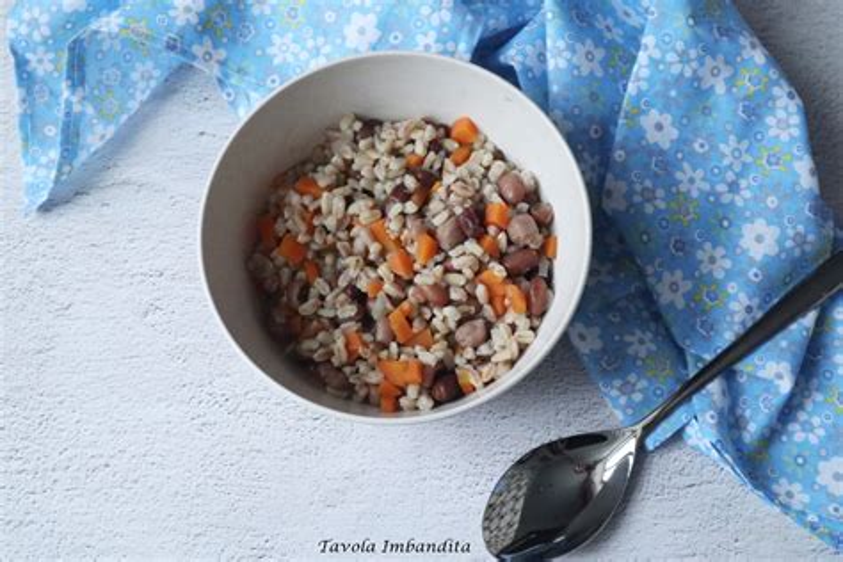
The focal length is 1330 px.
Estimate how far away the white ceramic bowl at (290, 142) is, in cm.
57.2
